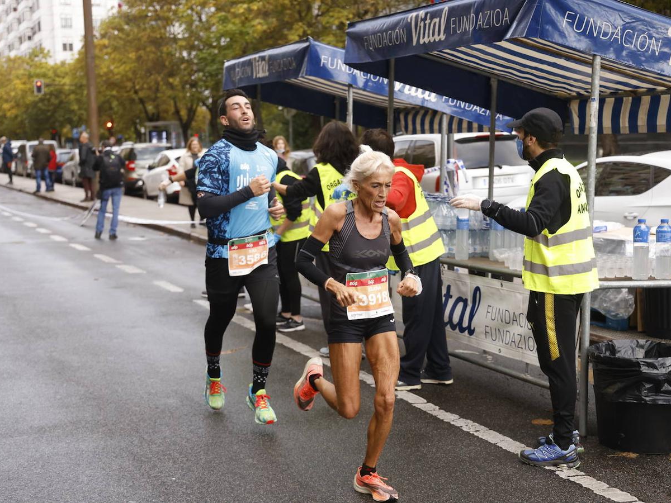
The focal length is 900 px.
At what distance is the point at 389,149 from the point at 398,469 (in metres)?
2.21

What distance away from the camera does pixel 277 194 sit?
311 inches

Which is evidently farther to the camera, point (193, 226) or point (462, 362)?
point (193, 226)

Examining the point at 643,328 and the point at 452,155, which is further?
the point at 452,155

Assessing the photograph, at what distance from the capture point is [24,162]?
47.0 metres

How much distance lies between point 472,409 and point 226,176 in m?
2.21

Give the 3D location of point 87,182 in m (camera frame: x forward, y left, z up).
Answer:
(26.11, 7.23, 2.01)

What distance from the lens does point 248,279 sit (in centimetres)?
546

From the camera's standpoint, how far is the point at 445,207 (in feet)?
24.1

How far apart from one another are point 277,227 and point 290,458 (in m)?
3.57

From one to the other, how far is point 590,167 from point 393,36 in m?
2.09

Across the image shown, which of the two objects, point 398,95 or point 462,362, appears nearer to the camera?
point 462,362

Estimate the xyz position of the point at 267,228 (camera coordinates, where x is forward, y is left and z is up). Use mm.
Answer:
(5543, 424, 140)

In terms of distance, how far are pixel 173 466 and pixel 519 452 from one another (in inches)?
75.1

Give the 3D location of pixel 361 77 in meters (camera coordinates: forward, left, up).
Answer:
(8.73, -0.25, 1.70)

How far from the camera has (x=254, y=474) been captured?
4.70 metres

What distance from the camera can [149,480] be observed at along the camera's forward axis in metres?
4.60

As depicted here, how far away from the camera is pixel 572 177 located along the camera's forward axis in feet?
15.5

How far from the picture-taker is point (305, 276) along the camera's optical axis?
4465 mm

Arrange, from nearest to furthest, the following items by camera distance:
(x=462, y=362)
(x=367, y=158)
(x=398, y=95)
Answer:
(x=367, y=158) → (x=462, y=362) → (x=398, y=95)

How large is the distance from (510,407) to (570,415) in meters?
1.12

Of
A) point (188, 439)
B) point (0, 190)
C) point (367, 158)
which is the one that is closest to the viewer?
point (367, 158)

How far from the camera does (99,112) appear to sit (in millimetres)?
57509
